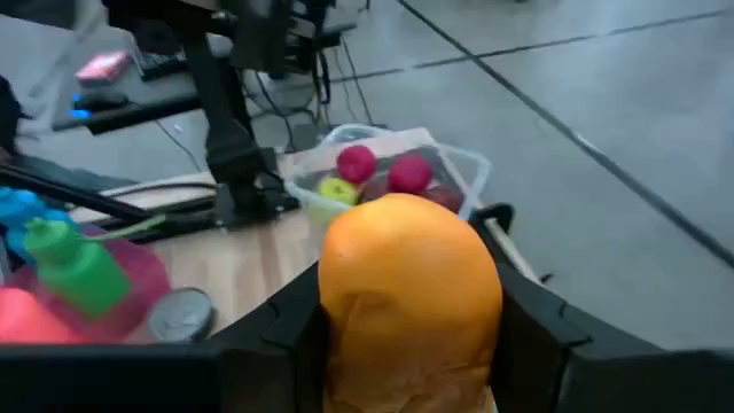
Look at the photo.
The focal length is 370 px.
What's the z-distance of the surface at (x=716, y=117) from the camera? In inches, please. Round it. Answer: 95 in
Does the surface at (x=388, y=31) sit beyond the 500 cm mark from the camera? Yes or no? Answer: no
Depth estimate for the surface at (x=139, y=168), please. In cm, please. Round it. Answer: 220 cm
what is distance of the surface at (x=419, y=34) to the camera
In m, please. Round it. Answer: 3.80 m
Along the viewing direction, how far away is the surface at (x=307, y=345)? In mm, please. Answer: 70 mm
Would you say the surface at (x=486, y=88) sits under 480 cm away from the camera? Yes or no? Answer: yes
